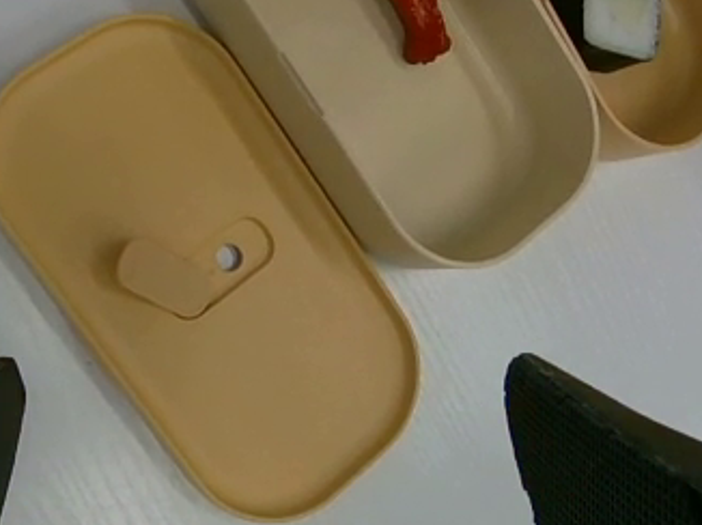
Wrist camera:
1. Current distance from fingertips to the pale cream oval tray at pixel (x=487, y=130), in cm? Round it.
23
